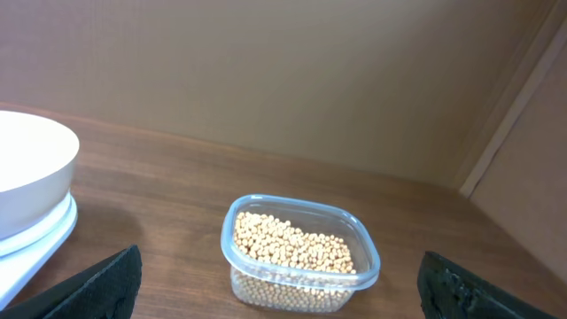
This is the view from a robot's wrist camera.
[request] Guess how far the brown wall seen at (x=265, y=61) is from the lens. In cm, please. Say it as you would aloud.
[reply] Fifty-six centimetres
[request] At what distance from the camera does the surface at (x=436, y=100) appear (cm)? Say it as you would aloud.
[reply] Sixty-one centimetres
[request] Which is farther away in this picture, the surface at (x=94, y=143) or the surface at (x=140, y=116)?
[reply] The surface at (x=140, y=116)
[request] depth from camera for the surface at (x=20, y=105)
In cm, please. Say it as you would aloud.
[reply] Fifty-six centimetres
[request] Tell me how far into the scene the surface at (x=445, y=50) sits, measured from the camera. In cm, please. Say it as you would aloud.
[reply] Fifty-seven centimetres
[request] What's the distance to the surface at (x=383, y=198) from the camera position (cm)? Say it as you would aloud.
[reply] Fifty-seven centimetres
